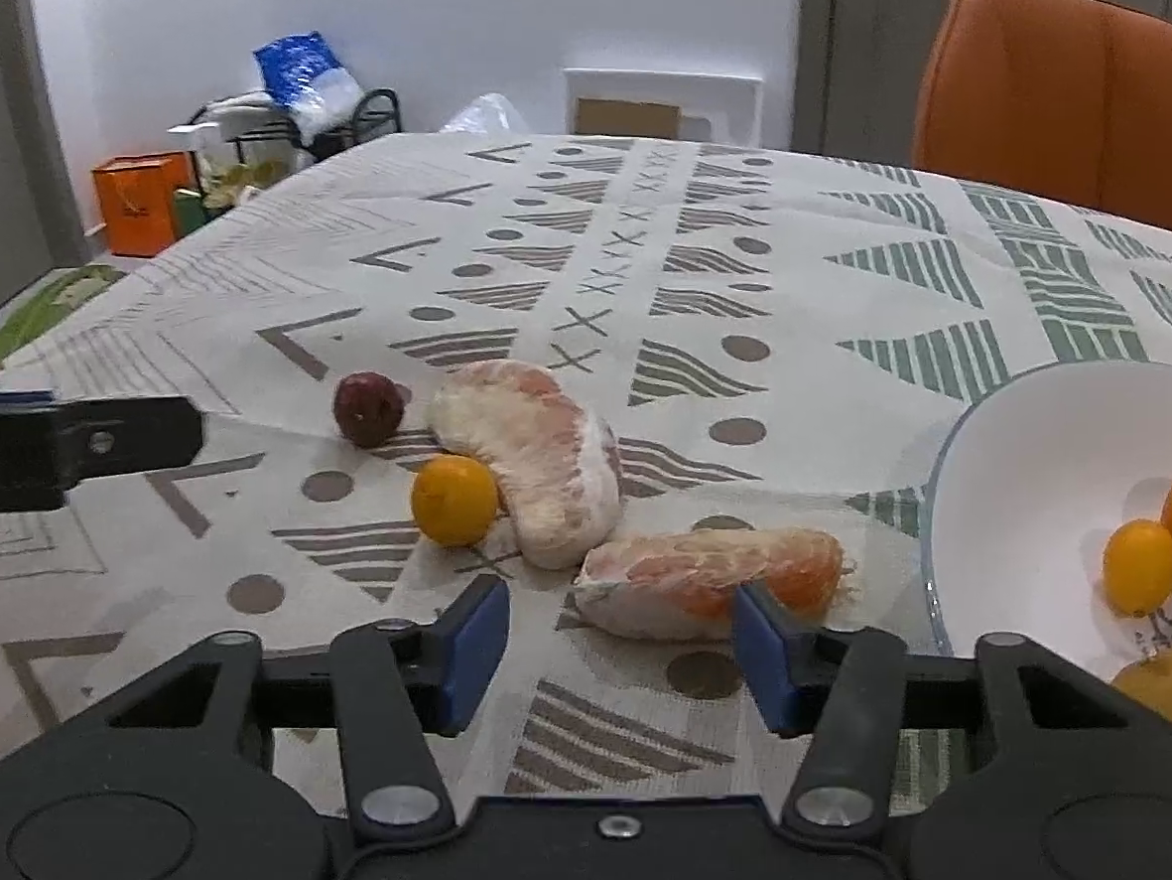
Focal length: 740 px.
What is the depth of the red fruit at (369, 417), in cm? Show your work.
Real span ≈ 2.5 cm
Opposite edges: (369, 372), (369, 447)
Span in the image = 447 - 372 = 75 px
Depth = focal length · real span / span in the image = 740 · 2.5 / 75 = 24.7 cm
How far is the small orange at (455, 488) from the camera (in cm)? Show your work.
Real span ≈ 2.5 cm
Opposite edges: (448, 545), (460, 456)
Span in the image = √((460 - 448)² + (545 - 456)²) = 90 px
Depth = focal length · real span / span in the image = 740 · 2.5 / 90 = 20.6 cm
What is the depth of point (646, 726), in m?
0.158
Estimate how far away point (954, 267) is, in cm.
33.5
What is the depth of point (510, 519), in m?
0.212
